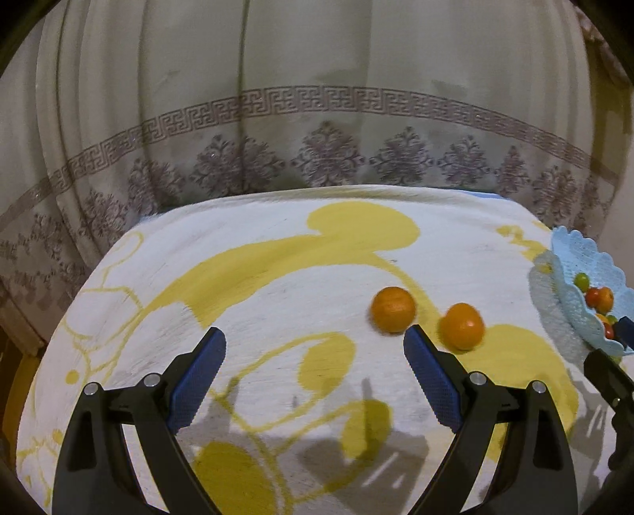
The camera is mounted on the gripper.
So which is further, point x=260, y=460 or point x=241, y=292? Reply in plain English.
I think point x=241, y=292.
How far does the camera sit from point x=296, y=378? Roughly is fine. Reply in plain English.
Its depth is about 168 mm.
What distance is point x=283, y=443 from the camera at? Roughly is fine. Reply in plain English.
Around 128 mm.
Work out which of point x=418, y=254 and point x=306, y=354 is closer to the camera. Reply in plain English.
That would be point x=306, y=354.
Depth estimate for point x=349, y=103, please. Roughly is fine. Reply in plain English.
Roughly 363 mm from the viewpoint.
How far off is point x=260, y=460 from point x=418, y=254? Roughly is fine. Reply in plain English.
It comes to 261 mm.
What's the distance between point x=349, y=103 and point x=283, y=443? Roughly is fine. Reply in plain English.
About 469 mm apart.
